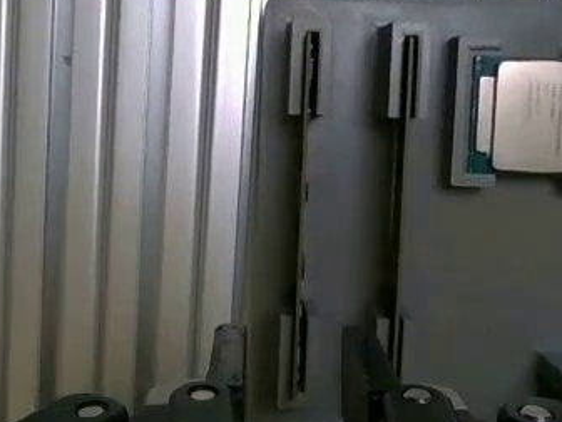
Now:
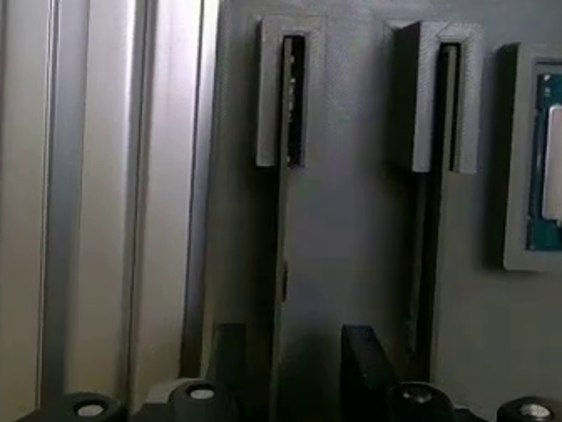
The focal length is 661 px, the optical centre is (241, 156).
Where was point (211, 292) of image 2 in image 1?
[257, 205]
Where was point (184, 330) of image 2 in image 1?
[238, 232]
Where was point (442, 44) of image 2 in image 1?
[406, 36]
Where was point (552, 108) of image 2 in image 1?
[482, 78]
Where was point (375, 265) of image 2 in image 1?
[367, 185]
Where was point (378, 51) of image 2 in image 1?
[368, 41]
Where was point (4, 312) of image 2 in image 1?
[117, 220]
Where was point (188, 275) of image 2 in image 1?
[240, 195]
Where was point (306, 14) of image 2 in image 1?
[320, 17]
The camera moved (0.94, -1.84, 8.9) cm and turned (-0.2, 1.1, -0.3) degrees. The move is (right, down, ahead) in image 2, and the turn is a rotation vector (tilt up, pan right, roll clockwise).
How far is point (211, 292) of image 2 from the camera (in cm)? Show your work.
In image 1: (257, 205)
Lens distortion: small
Without the rotation = (257, 205) rotated by (0.2, -1.1, 0.3) degrees = (244, 203)
Disparity in y = 203 - 292 = -89 px
Pixels from centre = 203 - 156 = 47 px
Depth = (focal length * move down - pixels from centre * move ahead) / disparity = (661 * (-1.84) - 47 * 8.9) / (-89) = (-1216.24 - 418.3) / (-89) = -1634.54 / (-89) = 18.4 cm
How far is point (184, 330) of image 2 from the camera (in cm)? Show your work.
In image 1: (238, 232)
Lens distortion: small
Without the rotation = (238, 232) rotated by (0.2, -1.1, 0.3) degrees = (225, 230)
Disparity in y = 230 - 330 = -100 px
Pixels from centre = 230 - 156 = 74 px
Depth = (focal length * move down - pixels from centre * move ahead) / disparity = (661 * (-1.84) - 74 * 8.9) / (-100) = (-1216.24 - 658.6) / (-100) = -1874.84 / (-100) = 18.7 cm
